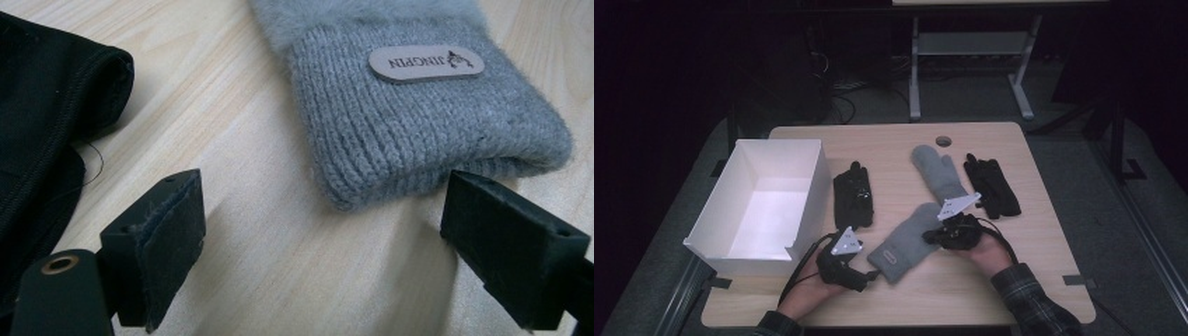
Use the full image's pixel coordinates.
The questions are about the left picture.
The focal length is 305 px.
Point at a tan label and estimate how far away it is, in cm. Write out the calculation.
Pixel: (426, 63)
Opposite edges: (369, 63), (482, 63)
Size in pixels = 482 - 369 = 113 px
Actual size ≈ 3.7 cm
Depth = focal length × actual size / size in pixels = 305 × 3.7 / 113 = 10.0 cm
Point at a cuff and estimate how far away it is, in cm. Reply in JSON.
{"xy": [422, 118], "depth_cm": 8.8}
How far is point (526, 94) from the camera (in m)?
0.096
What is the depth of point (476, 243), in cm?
7.7
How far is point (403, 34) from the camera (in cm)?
10.8
